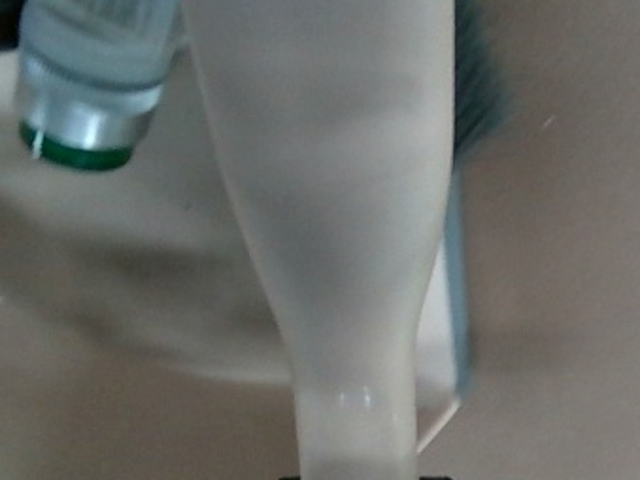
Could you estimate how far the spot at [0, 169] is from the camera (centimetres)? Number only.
20.2
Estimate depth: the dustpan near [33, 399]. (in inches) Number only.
8.2
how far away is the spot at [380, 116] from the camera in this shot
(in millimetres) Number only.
129
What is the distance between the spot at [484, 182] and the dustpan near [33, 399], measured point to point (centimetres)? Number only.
13.5
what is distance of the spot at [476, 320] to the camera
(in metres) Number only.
0.181
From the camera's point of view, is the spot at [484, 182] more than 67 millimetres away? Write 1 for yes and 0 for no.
1
